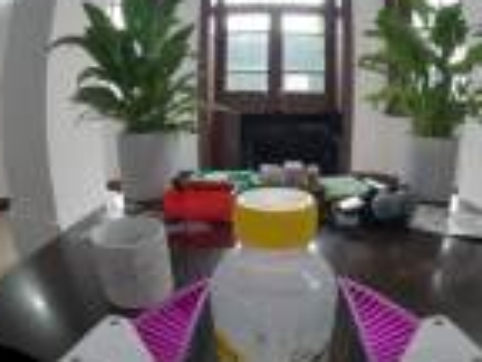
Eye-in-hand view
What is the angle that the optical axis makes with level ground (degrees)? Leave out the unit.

14

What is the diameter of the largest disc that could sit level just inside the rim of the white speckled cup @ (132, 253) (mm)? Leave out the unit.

87

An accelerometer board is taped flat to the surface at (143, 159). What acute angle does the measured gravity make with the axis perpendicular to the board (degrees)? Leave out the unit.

85

